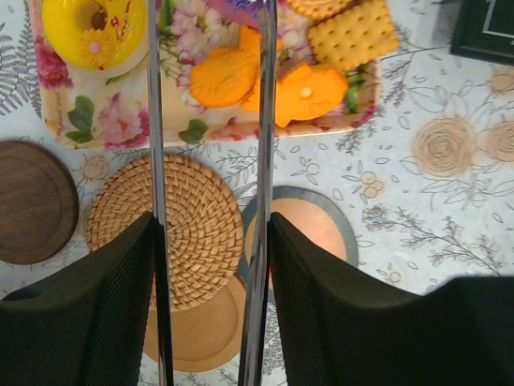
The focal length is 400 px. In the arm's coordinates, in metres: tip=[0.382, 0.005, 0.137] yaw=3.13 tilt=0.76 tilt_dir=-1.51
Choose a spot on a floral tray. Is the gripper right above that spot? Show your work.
Floral tray: at (95, 113)
Spot straight below the gripper: (229, 171)
Error right in the picture: about -0.090 m
Error up in the picture: about 0.039 m
Picture right, in the arm's axes = (cos(yaw), sin(yaw)) = (cos(3.13), sin(3.13)) = (-1.000, 0.012)
Picture up, in the arm's axes = (-sin(yaw), cos(yaw)) = (-0.012, -1.000)
Move = error right * picture right + error up * picture up = -0.090 * (-1.000, 0.012) + 0.039 * (-0.012, -1.000) = (0.090, -0.040) m
Goal = tip + move = (0.382, 0.005) + (0.090, -0.040) = (0.472, -0.035) m
Distance to move = sqrt(0.090^2 + (-0.040)^2) = 0.098 m
Lined up (within 0.02 m)? 0.098 >= 0.02, so no
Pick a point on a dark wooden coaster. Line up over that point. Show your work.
Dark wooden coaster: at (15, 189)
Spot straight below the gripper: (229, 171)
Error right in the picture: about -0.149 m
Error up in the picture: about -0.015 m
Picture right, in the arm's axes = (cos(yaw), sin(yaw)) = (cos(3.13), sin(3.13)) = (-1.000, 0.012)
Picture up, in the arm's axes = (-sin(yaw), cos(yaw)) = (-0.012, -1.000)
Move = error right * picture right + error up * picture up = -0.149 * (-1.000, 0.012) + (-0.015) * (-0.012, -1.000) = (0.149, 0.013) m
Goal = tip + move = (0.382, 0.005) + (0.149, 0.013) = (0.531, 0.018) m
Distance to move = sqrt(0.149^2 + 0.013^2) = 0.150 m
Lined up already (within 0.02 m)? 0.150 >= 0.02, so no
